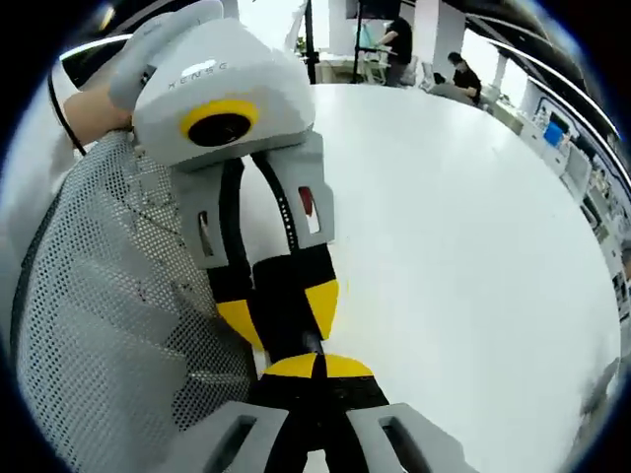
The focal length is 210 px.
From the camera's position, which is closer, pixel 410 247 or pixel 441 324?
pixel 441 324

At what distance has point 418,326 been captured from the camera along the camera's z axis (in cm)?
14.7

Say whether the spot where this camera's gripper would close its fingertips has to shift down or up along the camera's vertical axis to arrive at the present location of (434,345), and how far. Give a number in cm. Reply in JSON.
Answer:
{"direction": "down", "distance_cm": 2.0}

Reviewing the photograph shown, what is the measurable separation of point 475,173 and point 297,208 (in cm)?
34.6

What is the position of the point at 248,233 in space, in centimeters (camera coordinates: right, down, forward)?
(-6.7, -1.9, 19.8)

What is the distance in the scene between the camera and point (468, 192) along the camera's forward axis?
235 mm

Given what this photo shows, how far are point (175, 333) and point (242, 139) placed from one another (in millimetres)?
161

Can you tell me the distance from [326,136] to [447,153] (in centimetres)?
22.0

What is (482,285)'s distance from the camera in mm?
162

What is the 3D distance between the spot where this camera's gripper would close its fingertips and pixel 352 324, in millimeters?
28

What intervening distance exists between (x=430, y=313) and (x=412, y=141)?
303 mm

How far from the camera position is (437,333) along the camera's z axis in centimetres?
14.2

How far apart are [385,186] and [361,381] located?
0.715ft

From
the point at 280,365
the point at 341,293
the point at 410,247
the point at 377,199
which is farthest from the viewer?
the point at 377,199

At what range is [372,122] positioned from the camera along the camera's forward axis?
1.120 ft

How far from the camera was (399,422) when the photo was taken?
43mm

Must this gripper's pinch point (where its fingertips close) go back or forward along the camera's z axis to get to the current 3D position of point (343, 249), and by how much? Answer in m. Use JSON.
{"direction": "forward", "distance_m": 0.059}

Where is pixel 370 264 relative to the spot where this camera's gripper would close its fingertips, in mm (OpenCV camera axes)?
(35, -45, 51)

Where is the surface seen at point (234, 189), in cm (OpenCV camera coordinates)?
(-4.9, -3.7, 11.2)

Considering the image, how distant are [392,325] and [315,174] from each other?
0.408ft

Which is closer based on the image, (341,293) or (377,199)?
(341,293)

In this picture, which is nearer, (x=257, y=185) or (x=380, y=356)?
(x=380, y=356)

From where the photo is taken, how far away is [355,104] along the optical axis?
0.403 metres

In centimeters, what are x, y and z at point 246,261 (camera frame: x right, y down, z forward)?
(-4.3, 0.6, 12.3)

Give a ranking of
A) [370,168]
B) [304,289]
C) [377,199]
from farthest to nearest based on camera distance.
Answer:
[370,168] > [377,199] > [304,289]

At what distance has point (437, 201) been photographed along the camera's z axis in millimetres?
222

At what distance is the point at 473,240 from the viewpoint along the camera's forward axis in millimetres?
191
